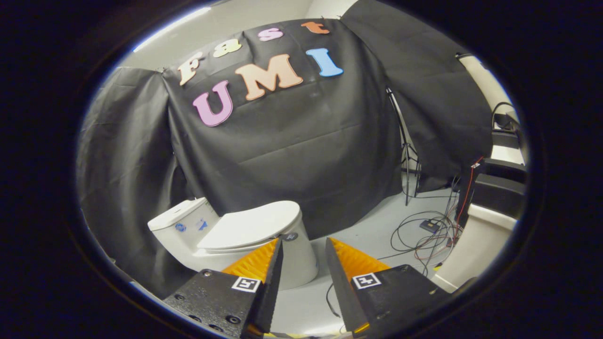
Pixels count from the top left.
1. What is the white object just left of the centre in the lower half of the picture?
It is a toilet with its lid closed.
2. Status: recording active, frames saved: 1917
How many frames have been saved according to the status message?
The status message says 1917 frames have been saved.
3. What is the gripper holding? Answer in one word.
Nothing
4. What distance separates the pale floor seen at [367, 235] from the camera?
0.744 m
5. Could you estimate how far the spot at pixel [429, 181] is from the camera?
0.905 m
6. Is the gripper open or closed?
The gripper is open, with a gap between its two fingers.
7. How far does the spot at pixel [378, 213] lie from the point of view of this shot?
0.934 m
